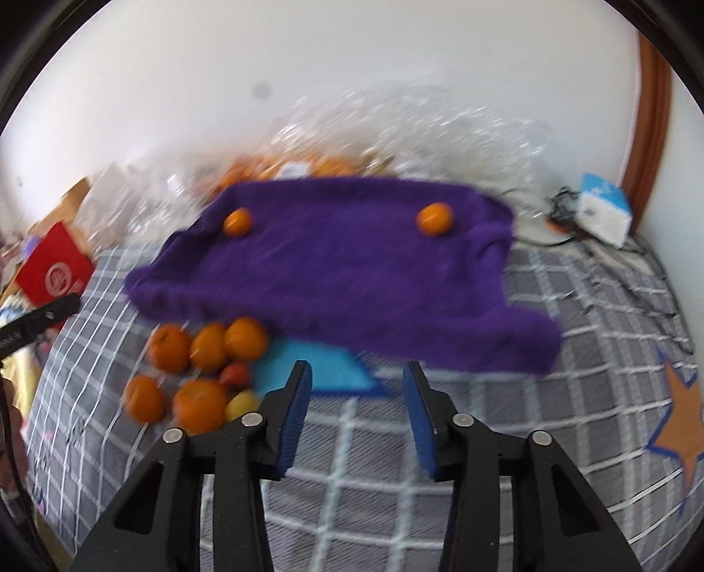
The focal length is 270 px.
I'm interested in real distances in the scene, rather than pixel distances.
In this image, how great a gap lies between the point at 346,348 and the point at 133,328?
23.6cm

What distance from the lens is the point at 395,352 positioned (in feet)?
0.594

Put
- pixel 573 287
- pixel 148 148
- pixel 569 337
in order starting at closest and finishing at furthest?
pixel 569 337, pixel 573 287, pixel 148 148

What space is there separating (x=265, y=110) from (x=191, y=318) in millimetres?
392

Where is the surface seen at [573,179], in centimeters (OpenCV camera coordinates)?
(40.6, -22.6, 35.0)

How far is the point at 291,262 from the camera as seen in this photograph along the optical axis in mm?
256

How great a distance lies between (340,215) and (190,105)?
1.442 feet

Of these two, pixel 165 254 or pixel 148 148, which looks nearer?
pixel 165 254

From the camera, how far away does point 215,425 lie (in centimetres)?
14.3

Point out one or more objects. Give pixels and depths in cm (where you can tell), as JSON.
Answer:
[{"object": "purple towel", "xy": [352, 282], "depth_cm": 23.2}, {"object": "small red fruit", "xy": [236, 375], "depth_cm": 16.8}, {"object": "blue-white box", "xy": [605, 214]}, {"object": "orange star", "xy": [684, 418]}, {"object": "blue cloth", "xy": [326, 365], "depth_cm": 18.8}]

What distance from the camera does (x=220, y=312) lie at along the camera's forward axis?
7.77 inches

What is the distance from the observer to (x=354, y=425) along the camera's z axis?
15.8 centimetres

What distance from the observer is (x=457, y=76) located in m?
0.289

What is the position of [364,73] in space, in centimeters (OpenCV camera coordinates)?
(1.1, -35.4, 31.4)

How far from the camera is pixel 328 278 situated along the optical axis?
0.237 metres

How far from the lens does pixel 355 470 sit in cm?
13.8

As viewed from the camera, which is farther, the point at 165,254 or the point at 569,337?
the point at 165,254

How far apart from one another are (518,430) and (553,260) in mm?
188
